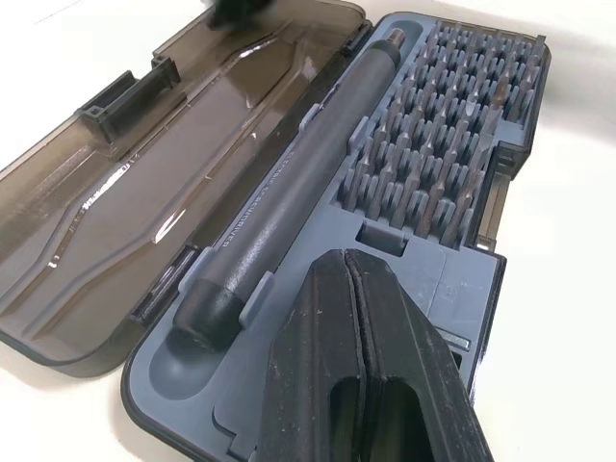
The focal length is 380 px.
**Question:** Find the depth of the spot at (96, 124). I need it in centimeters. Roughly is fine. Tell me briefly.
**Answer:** Looking through the camera, the spot at (96, 124) is about 15 cm away.

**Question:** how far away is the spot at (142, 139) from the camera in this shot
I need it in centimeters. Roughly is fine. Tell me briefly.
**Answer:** The camera is separated from the spot at (142, 139) by 15 cm.

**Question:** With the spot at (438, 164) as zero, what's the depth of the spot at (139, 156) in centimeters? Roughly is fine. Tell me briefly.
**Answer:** The range offset of the spot at (139, 156) beyond the spot at (438, 164) is 2 cm.

